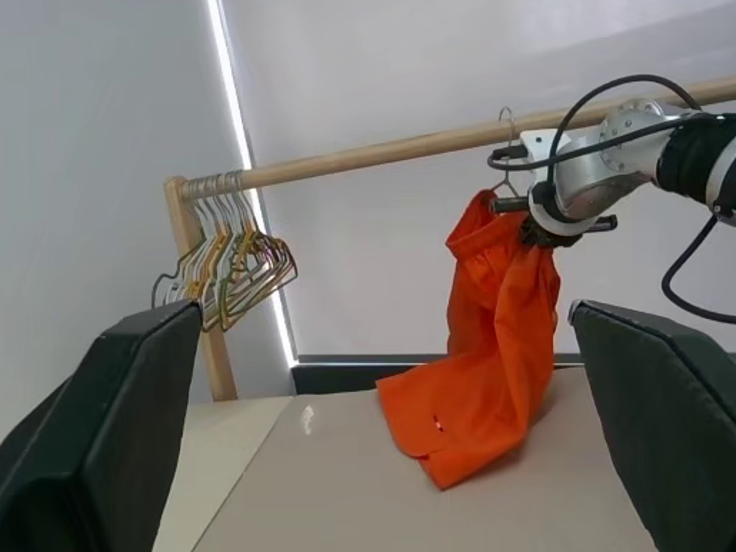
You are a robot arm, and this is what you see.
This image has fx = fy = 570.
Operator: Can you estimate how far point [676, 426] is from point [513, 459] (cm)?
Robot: 51.2
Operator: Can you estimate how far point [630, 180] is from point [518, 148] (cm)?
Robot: 11.5
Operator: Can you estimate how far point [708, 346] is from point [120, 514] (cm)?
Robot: 8.0
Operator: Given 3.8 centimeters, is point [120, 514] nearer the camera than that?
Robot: no
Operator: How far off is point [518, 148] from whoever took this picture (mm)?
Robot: 544
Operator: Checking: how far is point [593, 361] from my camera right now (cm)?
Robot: 10.3
